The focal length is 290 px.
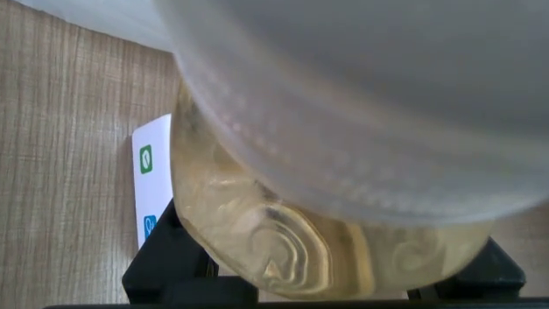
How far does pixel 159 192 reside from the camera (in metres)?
0.171

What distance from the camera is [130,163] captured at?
0.202 m

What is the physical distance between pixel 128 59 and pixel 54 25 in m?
0.046

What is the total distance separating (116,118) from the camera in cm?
20.1

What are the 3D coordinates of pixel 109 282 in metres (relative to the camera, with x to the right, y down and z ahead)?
(-0.103, 0.080, 0.180)

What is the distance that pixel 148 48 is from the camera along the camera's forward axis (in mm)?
229

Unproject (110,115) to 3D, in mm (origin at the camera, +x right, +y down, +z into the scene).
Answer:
(-113, -27, 199)

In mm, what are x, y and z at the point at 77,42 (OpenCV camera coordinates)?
(-135, -77, 196)

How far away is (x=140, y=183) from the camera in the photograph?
18.7 cm

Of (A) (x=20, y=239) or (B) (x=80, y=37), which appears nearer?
(A) (x=20, y=239)

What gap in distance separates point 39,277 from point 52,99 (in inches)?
4.12

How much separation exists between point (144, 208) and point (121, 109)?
2.96 inches

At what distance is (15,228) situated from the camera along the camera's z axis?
0.154 m

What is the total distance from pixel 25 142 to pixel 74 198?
41 mm

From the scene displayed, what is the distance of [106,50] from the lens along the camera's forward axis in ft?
0.682

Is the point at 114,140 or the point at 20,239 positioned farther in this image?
the point at 114,140

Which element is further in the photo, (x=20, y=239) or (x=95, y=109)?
(x=95, y=109)

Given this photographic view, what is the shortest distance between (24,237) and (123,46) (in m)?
0.142

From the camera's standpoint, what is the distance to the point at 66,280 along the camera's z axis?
0.165 meters

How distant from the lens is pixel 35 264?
0.516 ft

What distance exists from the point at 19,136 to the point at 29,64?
0.046 m
